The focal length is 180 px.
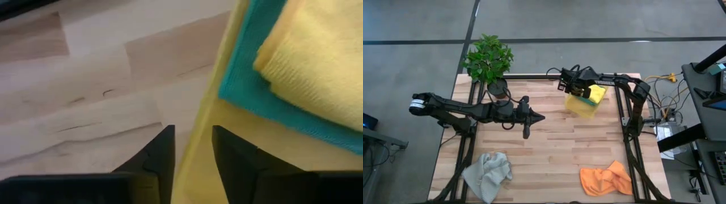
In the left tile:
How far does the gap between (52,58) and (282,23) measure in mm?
192

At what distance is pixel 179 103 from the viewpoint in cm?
15.9

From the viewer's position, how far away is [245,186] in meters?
0.068

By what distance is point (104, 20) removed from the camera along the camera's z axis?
0.160 meters

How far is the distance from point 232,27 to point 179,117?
85 millimetres

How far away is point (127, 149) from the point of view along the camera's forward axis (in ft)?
0.566

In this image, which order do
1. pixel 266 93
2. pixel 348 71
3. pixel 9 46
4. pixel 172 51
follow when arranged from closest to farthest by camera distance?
1. pixel 348 71
2. pixel 266 93
3. pixel 172 51
4. pixel 9 46

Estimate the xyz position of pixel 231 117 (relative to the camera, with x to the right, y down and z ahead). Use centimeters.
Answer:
(4.2, 1.2, 15.2)

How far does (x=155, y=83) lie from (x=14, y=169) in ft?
0.604

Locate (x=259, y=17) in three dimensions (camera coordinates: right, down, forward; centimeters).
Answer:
(5.5, -5.9, 12.7)

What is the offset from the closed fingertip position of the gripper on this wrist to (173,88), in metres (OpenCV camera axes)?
(-0.016, -0.030, 0.049)

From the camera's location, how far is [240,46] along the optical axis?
13.2 centimetres

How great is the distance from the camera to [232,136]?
9.0 cm

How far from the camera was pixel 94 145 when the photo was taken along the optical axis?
7.00 inches

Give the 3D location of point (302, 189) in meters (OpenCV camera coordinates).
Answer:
(0.028, 0.020, 0.042)

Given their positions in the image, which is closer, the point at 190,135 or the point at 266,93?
the point at 266,93

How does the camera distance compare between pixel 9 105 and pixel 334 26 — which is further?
pixel 9 105

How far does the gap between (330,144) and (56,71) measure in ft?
0.804

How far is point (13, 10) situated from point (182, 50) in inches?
6.51

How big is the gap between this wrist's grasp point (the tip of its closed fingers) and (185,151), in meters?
0.060

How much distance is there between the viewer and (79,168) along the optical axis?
7.25 inches

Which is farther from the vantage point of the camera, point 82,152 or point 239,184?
point 82,152

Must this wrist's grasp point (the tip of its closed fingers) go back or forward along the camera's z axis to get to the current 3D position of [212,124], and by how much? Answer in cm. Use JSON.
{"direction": "forward", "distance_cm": 4.7}

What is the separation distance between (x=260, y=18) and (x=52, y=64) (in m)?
0.184

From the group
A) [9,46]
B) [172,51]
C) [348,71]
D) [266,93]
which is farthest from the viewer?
[9,46]

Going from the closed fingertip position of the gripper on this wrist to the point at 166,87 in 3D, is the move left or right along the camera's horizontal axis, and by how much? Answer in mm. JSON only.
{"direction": "left", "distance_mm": 22}

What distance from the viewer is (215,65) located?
0.493 ft
